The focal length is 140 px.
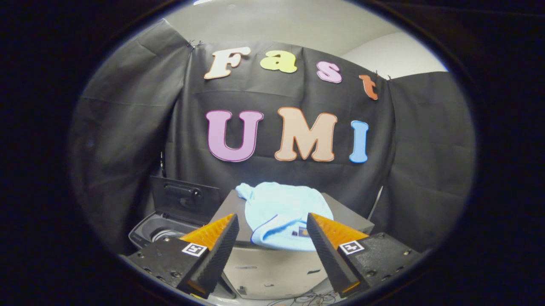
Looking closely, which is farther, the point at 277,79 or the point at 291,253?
the point at 277,79

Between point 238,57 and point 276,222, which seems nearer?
point 276,222

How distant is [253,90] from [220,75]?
23.7cm

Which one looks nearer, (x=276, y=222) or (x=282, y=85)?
(x=276, y=222)

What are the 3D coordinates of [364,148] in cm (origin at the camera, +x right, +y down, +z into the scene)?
(54.5, -7.1, 73.5)

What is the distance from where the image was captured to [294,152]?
68.6 cm

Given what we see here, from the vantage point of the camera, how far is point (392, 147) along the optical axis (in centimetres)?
78.1

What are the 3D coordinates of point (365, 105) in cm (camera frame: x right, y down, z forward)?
(60.2, -41.1, 73.4)

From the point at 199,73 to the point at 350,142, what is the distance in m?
1.020

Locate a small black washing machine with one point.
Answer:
(147, 232)

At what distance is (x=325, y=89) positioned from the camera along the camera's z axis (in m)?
0.693

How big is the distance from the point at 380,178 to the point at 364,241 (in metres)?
1.012

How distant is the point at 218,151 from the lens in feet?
2.221

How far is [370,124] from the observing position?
0.745m

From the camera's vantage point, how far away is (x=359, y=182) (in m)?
0.738

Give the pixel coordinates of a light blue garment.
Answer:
(283, 213)

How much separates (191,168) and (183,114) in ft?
1.165

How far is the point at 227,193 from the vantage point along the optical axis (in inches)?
27.49

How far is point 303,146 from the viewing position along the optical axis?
2.249 ft
